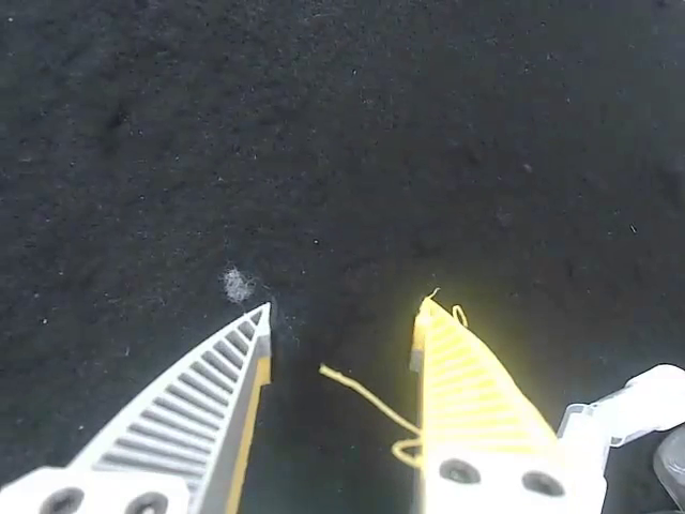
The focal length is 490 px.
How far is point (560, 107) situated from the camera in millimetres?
244

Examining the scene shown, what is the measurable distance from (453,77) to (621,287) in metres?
0.123

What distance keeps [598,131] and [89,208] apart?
0.237 metres

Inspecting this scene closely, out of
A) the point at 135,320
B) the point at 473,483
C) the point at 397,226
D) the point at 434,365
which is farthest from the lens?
the point at 397,226

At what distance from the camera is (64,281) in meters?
0.153

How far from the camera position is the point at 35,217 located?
6.18 inches

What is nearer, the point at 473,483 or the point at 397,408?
the point at 473,483

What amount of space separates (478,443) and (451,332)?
39 millimetres

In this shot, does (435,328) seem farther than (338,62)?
No

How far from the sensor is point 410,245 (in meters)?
0.194

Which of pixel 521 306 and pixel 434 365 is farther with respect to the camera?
pixel 521 306

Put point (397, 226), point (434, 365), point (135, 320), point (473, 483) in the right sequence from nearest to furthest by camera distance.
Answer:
point (473, 483)
point (434, 365)
point (135, 320)
point (397, 226)

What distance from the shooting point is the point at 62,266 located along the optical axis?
0.508 ft

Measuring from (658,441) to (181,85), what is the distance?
24.0cm

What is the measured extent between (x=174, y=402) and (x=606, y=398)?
17.2cm

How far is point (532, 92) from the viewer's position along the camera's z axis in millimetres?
241

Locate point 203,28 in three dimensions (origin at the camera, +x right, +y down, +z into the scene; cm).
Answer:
(-5.0, -8.8, 19.4)

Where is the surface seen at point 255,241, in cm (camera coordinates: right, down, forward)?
(-2.7, -0.3, 17.5)

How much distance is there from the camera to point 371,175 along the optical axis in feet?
0.648

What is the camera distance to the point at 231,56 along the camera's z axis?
7.63 inches

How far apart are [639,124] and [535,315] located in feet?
0.445

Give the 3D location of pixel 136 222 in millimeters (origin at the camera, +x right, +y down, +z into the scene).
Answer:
(-65, -9, 165)

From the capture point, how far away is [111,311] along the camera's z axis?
6.08 inches
